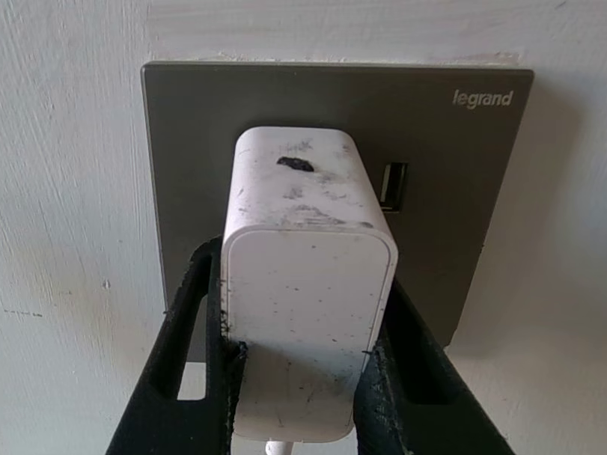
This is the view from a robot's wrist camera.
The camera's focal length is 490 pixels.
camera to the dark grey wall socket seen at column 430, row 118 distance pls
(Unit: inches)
4.7 inches

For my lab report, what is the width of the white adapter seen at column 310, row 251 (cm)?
3.0 centimeters

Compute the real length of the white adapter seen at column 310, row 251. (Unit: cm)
7.4 centimeters

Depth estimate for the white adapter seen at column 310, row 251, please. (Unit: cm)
8.5 centimeters

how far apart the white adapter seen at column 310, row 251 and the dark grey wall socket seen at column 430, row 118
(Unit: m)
0.061 meters

